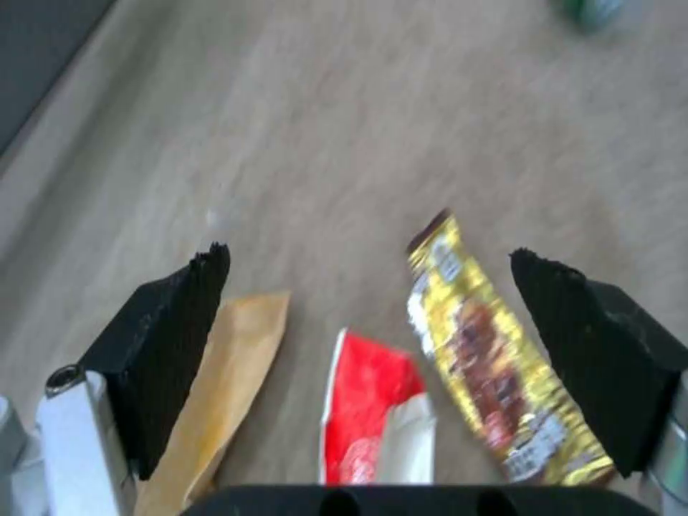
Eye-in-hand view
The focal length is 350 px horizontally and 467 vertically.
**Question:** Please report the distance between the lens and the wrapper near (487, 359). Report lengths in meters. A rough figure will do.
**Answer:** It's 0.31 meters away.

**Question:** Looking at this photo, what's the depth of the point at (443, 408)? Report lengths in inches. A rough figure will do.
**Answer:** About 12 inches.

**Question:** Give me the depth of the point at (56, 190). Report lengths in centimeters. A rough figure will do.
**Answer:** Depth: 57 centimeters.

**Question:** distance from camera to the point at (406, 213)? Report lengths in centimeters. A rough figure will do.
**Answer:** It's 39 centimeters away.

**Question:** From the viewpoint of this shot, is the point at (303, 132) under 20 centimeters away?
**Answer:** No.

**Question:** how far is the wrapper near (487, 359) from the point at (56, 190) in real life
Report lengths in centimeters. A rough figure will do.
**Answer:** ~67 centimeters

